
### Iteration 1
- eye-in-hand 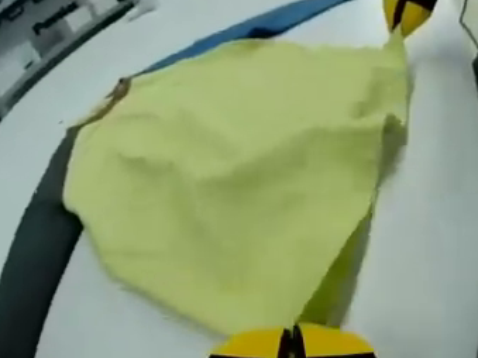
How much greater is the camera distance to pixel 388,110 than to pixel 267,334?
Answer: 0.134 m
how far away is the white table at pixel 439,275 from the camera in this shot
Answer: 0.139 m

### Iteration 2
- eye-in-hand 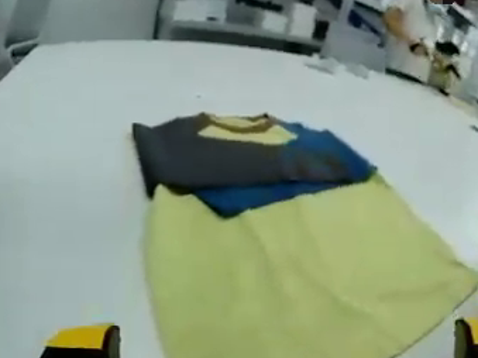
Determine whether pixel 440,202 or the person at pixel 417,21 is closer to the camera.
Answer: Pixel 440,202
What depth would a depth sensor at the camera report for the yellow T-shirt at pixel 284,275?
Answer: 0.258 m
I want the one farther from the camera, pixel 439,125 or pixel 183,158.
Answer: Pixel 439,125
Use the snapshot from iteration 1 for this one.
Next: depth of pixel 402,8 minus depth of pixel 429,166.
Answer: 0.056 m
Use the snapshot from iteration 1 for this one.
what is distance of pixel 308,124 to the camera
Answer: 0.240 m
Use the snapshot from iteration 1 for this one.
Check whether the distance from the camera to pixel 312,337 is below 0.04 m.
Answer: No
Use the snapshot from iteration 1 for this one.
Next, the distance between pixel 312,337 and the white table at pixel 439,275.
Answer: 0.101 m
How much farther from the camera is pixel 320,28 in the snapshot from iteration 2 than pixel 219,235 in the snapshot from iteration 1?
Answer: 2.502 m
